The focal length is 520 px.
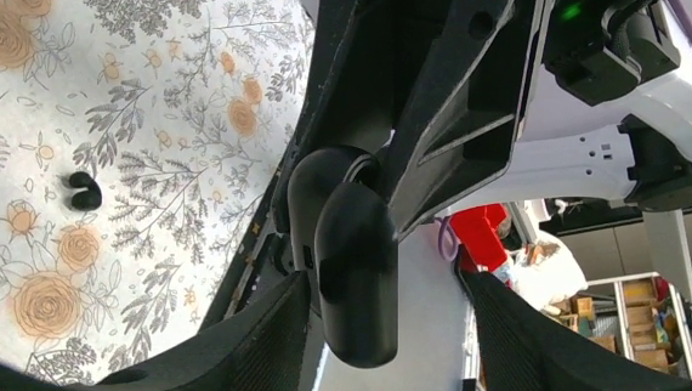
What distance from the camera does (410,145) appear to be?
15.9 cm

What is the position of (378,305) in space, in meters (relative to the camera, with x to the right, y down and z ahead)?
(0.009, 0.030, 0.144)

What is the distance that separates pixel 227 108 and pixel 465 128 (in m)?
0.38

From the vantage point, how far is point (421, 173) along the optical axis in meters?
0.17

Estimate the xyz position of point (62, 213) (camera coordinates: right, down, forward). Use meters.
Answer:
(-0.182, 0.012, 0.356)

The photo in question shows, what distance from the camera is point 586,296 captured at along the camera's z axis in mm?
4017

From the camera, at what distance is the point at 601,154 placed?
0.47m

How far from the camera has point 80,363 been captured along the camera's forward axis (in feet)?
1.12

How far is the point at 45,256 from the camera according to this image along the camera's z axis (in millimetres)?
341

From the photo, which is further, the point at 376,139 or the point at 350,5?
the point at 376,139

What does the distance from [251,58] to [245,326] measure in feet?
1.66

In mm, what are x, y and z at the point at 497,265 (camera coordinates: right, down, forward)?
(309, 143, 1036)

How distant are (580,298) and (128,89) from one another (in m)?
4.17

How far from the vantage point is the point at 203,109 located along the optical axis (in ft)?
1.61

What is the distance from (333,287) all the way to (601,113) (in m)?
0.74

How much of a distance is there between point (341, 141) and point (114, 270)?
0.26 meters

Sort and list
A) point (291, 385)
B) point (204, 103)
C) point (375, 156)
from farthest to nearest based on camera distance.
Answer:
point (204, 103) > point (375, 156) > point (291, 385)

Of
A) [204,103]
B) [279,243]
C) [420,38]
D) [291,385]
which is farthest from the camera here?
[279,243]

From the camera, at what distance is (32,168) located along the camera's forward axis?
1.141ft

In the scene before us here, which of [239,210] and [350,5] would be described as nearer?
[350,5]

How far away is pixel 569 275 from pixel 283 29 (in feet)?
10.53

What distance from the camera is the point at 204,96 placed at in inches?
19.58

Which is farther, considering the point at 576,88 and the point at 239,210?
the point at 239,210
